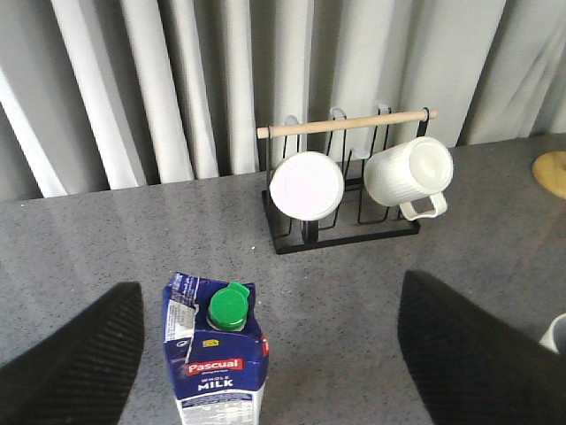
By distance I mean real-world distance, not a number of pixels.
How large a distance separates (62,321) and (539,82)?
84.8cm

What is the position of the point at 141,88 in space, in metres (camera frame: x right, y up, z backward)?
(-0.218, 0.159, -0.669)

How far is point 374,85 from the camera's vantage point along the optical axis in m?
0.708

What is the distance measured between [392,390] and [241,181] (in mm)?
419

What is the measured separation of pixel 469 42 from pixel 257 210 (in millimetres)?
429

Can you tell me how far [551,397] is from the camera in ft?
0.203

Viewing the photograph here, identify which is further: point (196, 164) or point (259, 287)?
point (196, 164)

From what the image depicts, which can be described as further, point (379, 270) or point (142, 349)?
point (379, 270)

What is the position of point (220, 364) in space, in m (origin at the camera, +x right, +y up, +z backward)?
(-0.053, -0.144, -0.367)

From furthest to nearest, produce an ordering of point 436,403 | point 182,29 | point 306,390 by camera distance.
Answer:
point 182,29
point 306,390
point 436,403

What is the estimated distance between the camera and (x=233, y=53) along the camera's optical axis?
629mm

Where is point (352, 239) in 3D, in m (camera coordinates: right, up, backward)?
(0.107, -0.072, -0.668)

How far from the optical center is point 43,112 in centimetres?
64.8

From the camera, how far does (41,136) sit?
661 mm

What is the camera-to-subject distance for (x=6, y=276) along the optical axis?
2.015ft

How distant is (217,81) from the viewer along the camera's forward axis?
0.680 m

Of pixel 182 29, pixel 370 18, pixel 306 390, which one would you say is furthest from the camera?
pixel 370 18

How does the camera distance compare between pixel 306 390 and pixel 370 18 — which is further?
pixel 370 18

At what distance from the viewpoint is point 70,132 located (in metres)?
0.696

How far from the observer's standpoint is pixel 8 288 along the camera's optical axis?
1.965ft

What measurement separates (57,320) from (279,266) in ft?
0.983

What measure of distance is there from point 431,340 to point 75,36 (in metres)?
0.625

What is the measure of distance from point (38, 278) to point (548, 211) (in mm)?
791
